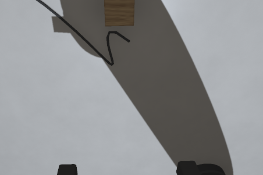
Q: How far apart are the jaw tips and the block at (119, 8) in cm? Number only.
A: 18.9
